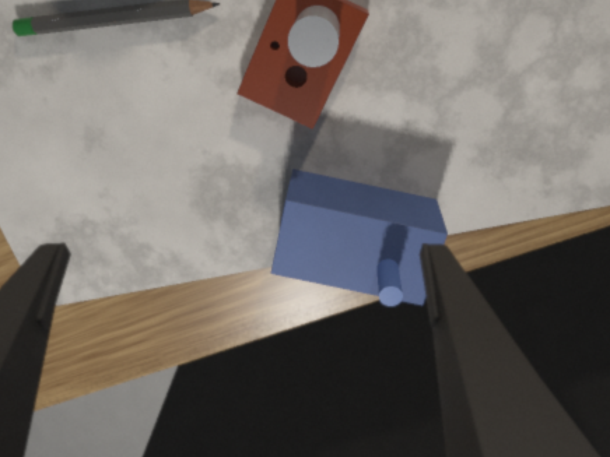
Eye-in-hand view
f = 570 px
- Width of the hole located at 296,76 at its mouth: 0.013 meters
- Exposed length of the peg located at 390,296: 0.029 meters
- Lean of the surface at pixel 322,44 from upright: 90 deg
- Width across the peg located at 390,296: 0.013 meters
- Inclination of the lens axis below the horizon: 61 deg
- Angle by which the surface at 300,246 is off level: 0 deg
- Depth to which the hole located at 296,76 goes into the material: 0.011 meters
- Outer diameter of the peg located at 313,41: 0.025 meters
